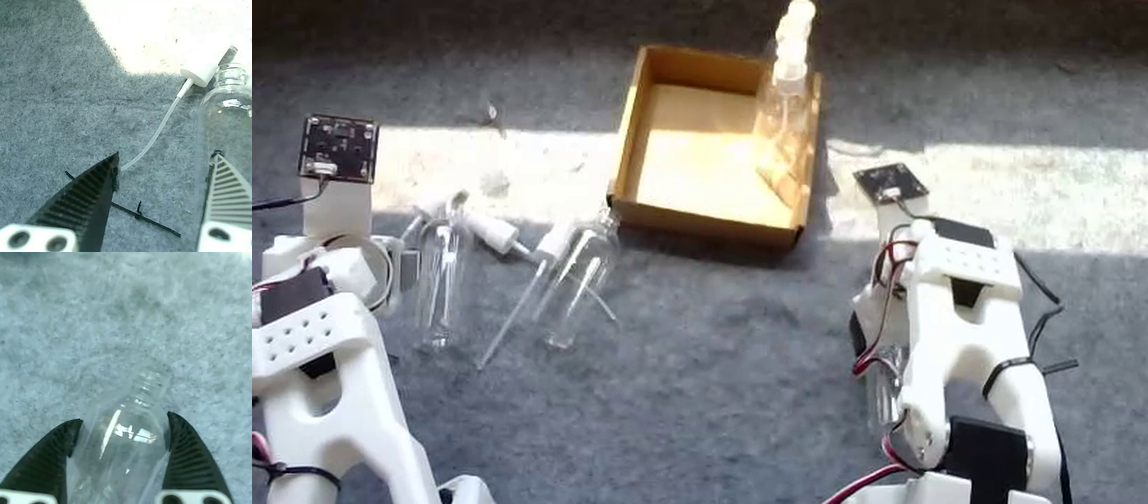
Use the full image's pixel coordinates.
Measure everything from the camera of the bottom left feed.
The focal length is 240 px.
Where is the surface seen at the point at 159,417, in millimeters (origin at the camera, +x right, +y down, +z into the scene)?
(17, 20, 122)

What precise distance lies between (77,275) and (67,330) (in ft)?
0.080

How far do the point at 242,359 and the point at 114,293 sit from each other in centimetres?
6.9

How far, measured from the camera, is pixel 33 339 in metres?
0.111

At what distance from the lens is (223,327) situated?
111mm

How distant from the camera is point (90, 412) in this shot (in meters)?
0.124

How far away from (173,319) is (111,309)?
2.9 centimetres

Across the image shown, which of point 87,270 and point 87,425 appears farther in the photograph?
point 87,425

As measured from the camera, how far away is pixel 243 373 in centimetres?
12.0

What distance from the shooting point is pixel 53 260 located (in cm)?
9.9

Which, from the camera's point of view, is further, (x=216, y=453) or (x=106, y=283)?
(x=216, y=453)

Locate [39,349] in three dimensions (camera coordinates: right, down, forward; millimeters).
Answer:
(-42, -14, 113)

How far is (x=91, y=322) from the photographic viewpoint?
109 millimetres

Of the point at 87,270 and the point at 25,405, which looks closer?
the point at 87,270

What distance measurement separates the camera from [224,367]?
11.9cm

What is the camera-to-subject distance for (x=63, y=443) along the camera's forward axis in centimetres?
10.4

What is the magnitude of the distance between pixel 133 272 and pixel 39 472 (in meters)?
0.088

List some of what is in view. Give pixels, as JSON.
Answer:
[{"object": "held bottle", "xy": [119, 462]}]
